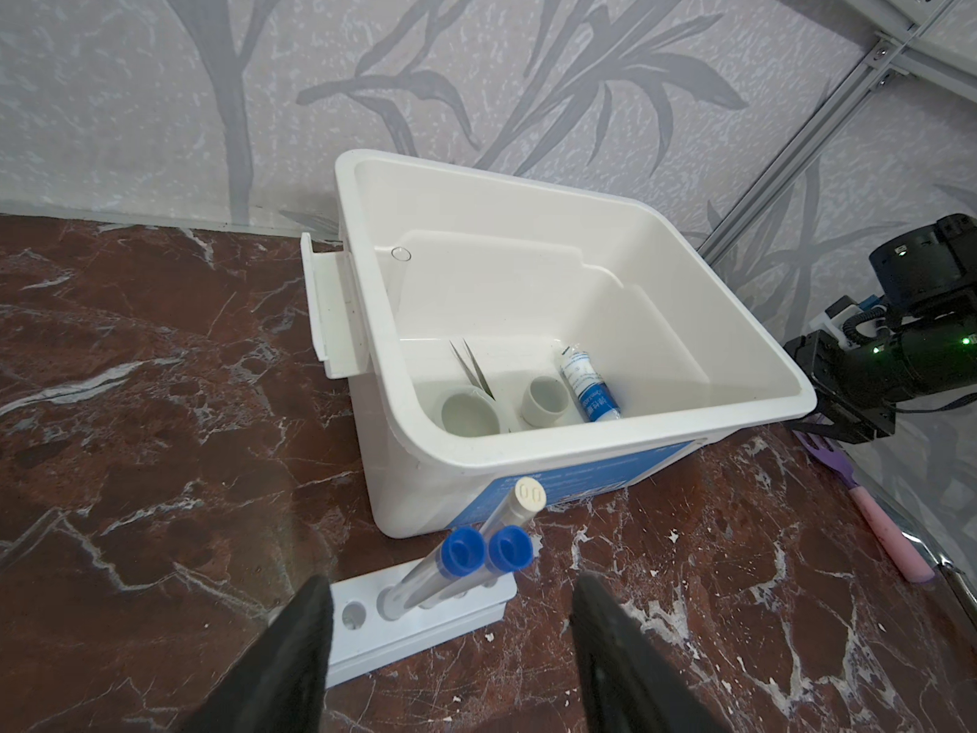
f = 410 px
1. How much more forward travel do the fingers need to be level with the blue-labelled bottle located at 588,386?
32.8 cm
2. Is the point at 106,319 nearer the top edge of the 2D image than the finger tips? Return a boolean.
true
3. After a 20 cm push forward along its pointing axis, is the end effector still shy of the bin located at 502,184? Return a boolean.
true
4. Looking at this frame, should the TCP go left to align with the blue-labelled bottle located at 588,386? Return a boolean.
false
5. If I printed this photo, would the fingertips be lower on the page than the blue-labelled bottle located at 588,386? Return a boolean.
true
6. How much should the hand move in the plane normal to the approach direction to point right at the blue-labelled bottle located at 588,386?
right 15.3 cm / down 13.3 cm
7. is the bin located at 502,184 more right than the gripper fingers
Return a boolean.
true
